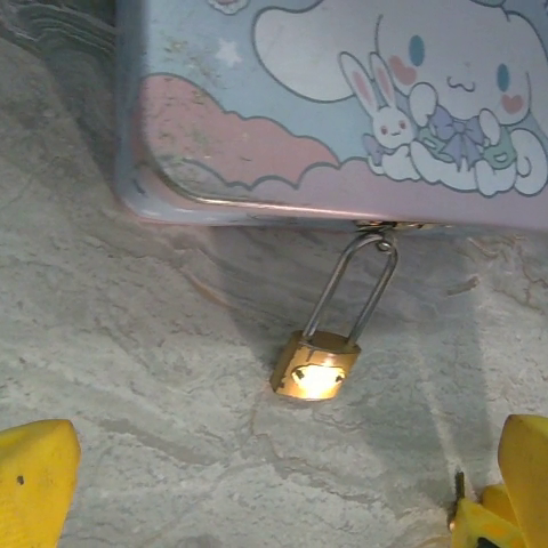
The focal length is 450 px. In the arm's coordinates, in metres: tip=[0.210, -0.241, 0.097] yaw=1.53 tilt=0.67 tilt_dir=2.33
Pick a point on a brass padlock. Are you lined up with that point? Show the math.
Brass padlock: pixel (314, 368)
Where the gripper would land if it went straight down: (177, 372)
Offset right in the picture ≈ 0.047 m
Offset up in the picture ≈ 0.000 m
Picture right, in the arm's axes = (cos(yaw), sin(yaw)) = (cos(1.53), sin(1.53)) = (0.041, 0.999)
Picture up, in the arm's axes = (-sin(yaw), cos(yaw)) = (-0.999, 0.041)
Move = offset right * picture right + offset up * picture up = 0.047 * (0.041, 0.999) + 0.000 * (-0.999, 0.041) = (0.002, 0.047) m
Target = tip + move = (0.210, -0.241) + (0.002, 0.047) = (0.212, -0.194) m
Length of the move = sqrt(0.002^2 + 0.047^2) = 0.047 m
Lined up (within 0.02 m)? 0.047 >= 0.02, so no
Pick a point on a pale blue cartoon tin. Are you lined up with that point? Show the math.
Pale blue cartoon tin: pixel (365, 103)
Where the gripper would land if it went straight down: (177, 372)
Offset right in the picture ≈ 0.027 m
Offset up in the picture ≈ 0.078 m
Picture right, in the arm's axes = (cos(yaw), sin(yaw)) = (cos(1.53), sin(1.53)) = (0.041, 0.999)
Picture up, in the arm's axes = (-sin(yaw), cos(yaw)) = (-0.999, 0.041)
Move = offset right * picture right + offset up * picture up = 0.027 * (0.041, 0.999) + 0.078 * (-0.999, 0.041) = (-0.077, 0.030) m
Target = tip + move = (0.210, -0.241) + (-0.077, 0.030) = (0.133, -0.211) m
Length of the move = sqrt((-0.077)^2 + 0.030^2) = 0.083 m
Lined up (within 0.02 m)? 0.083 >= 0.02, so no
